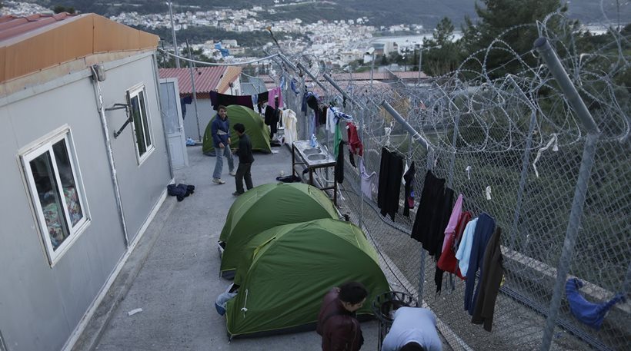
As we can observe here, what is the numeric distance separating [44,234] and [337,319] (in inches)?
118

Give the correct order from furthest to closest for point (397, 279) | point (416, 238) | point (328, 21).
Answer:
point (328, 21), point (397, 279), point (416, 238)

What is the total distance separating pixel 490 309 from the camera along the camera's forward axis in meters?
3.33

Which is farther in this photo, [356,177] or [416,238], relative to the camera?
[356,177]

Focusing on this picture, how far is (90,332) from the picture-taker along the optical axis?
4781mm

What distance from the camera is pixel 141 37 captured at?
769 centimetres

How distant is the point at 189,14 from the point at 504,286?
5116cm

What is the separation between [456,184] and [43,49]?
6767 millimetres

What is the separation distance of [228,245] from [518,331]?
3.93 meters

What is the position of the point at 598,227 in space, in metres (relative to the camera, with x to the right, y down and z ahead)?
(2.90, 0.54, 4.24)

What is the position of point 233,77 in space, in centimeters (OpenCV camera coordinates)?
(-415, -498, 2092)

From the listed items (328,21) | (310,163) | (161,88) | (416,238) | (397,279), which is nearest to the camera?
(416,238)

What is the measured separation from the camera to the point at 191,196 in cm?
927

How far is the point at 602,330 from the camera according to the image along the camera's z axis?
4.27 metres

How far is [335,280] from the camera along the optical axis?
473 cm

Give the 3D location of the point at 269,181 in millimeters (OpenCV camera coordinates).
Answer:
(-1111, 149, 10031)

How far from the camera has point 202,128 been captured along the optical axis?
52.1 feet

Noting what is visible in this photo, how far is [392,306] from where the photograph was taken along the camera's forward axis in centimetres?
420

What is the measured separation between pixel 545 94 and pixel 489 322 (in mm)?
16550

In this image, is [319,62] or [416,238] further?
[319,62]

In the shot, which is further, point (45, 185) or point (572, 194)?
point (572, 194)

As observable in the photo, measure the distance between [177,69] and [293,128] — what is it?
10.1 meters

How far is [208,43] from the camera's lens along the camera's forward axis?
129 feet
